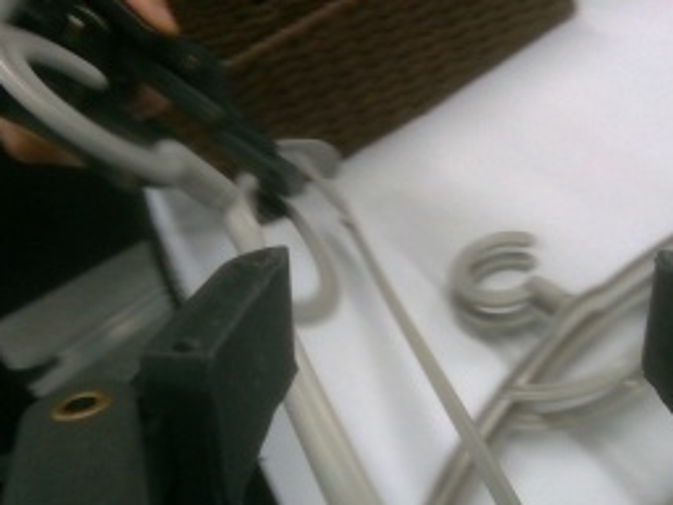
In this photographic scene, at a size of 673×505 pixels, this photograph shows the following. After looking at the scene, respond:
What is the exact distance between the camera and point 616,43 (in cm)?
46.0

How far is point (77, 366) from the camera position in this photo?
159.5cm

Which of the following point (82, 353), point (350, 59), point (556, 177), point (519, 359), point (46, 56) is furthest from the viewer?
point (82, 353)

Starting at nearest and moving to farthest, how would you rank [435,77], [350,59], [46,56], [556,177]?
[46,56] → [556,177] → [350,59] → [435,77]

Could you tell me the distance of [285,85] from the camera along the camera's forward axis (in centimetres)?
44.3

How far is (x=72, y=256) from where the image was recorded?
65.15 inches

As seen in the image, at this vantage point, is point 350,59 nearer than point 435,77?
Yes

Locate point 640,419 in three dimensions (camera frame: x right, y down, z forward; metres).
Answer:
(0.147, 0.081, 0.260)

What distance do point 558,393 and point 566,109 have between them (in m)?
0.26

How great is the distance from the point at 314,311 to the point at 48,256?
1.44 meters

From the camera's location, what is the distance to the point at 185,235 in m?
0.52

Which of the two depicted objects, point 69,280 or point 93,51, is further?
point 69,280

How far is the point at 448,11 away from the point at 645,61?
16.6 centimetres

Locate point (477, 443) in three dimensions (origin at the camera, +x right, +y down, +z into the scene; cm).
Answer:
(6.8, 9.2, 27.0)

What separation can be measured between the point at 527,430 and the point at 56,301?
5.959 feet

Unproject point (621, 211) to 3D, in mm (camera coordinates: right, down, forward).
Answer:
(183, -26, 344)

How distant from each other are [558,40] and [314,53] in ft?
0.75

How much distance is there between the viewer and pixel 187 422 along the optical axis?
73 millimetres

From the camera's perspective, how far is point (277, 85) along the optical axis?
44.2 centimetres

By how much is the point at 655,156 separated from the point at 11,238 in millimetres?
1575

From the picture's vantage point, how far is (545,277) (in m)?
0.34

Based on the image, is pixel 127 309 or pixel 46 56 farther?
pixel 127 309

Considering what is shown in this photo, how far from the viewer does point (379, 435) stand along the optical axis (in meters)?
0.31
